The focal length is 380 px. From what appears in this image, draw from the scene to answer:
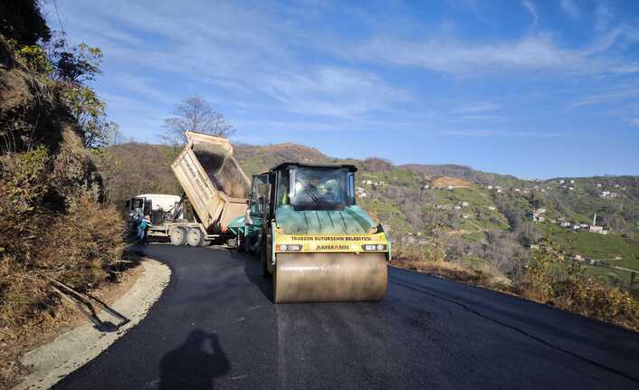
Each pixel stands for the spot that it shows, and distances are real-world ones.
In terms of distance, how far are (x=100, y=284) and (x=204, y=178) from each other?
7919 millimetres

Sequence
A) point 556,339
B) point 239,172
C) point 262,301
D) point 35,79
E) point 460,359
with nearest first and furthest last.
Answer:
1. point 460,359
2. point 556,339
3. point 262,301
4. point 35,79
5. point 239,172

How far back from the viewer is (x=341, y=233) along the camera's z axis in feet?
20.6

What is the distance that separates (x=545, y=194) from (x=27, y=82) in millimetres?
72382

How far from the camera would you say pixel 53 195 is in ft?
23.1

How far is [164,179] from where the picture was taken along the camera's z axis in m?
33.2

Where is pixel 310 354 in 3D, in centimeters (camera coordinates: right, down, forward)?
(-9, 173, 415)

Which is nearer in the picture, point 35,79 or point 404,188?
point 35,79

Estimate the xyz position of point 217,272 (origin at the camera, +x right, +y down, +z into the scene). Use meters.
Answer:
(-2.43, 1.86, 9.16)

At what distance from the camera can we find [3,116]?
6.02 meters

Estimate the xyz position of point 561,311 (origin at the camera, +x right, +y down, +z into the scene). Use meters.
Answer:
(4.44, 2.14, 7.02)

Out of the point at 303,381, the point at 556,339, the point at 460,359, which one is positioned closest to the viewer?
the point at 303,381

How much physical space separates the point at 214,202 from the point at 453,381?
11844 mm

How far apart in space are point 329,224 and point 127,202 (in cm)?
1402

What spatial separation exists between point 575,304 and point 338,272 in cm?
531

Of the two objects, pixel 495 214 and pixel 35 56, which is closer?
pixel 35 56

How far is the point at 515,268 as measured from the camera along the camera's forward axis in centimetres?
1089

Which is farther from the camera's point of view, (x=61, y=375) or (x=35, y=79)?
(x=35, y=79)

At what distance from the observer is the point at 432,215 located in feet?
144

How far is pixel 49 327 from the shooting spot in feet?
14.8

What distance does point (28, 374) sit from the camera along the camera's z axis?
3486 millimetres

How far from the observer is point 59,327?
4.59 meters

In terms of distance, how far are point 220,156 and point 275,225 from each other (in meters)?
10.1
